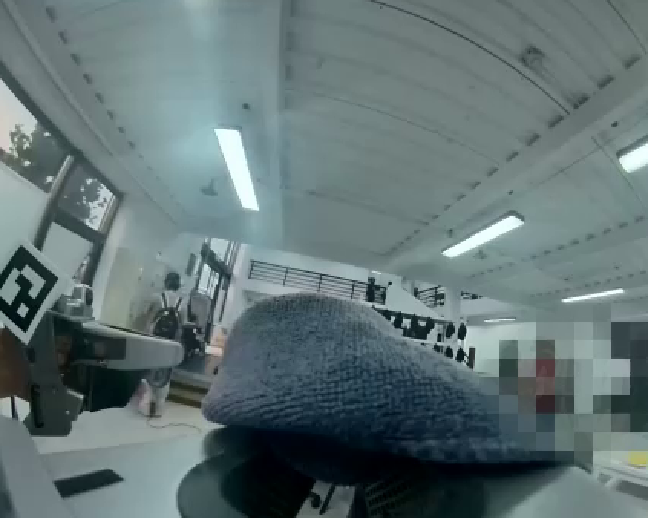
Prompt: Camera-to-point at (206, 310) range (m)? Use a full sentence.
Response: Looking through the camera, the point at (206, 310) is about 5.18 meters away.

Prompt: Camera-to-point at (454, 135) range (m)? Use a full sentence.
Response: Looking through the camera, the point at (454, 135) is about 1.65 meters away.

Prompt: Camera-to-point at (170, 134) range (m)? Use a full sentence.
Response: Looking through the camera, the point at (170, 134) is about 2.12 meters away.

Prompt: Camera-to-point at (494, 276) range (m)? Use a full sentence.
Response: Looking through the camera, the point at (494, 276) is about 3.89 meters away.

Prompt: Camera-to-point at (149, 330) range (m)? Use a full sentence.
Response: Looking through the camera, the point at (149, 330) is about 2.23 meters away.

